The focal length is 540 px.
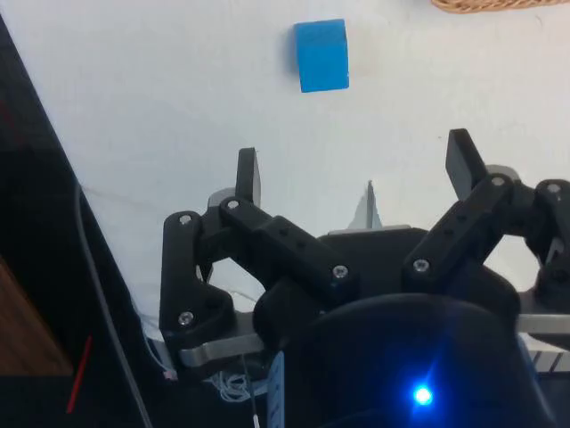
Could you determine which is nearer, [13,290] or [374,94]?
[374,94]

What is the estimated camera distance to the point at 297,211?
0.743 meters

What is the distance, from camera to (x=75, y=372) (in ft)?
3.805

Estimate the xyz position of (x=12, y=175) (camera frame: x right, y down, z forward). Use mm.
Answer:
(-836, -147, 1662)

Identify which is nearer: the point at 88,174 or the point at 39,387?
the point at 88,174

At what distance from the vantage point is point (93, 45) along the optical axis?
0.575 metres

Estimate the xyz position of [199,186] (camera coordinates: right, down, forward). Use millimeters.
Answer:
(-116, -49, 716)

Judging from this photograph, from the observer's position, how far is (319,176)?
698mm

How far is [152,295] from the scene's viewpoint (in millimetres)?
889

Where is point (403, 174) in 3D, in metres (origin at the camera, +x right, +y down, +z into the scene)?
(0.148, -0.063, 0.692)

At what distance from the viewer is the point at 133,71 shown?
1.956ft

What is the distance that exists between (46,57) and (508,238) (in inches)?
24.98

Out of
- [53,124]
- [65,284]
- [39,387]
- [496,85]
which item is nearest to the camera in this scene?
[496,85]

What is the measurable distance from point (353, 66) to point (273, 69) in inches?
3.37

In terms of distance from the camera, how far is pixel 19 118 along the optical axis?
1603 mm

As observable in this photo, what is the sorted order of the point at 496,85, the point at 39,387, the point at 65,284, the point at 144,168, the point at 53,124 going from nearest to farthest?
the point at 496,85 < the point at 53,124 < the point at 144,168 < the point at 39,387 < the point at 65,284

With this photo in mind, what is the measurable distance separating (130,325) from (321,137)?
727 millimetres

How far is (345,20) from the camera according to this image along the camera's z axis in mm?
549

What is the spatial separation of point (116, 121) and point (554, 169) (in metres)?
0.540

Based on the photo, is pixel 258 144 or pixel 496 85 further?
pixel 258 144

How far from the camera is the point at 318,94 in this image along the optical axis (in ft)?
2.003

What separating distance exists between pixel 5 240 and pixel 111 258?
20.90 inches

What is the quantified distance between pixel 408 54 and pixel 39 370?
0.984 m
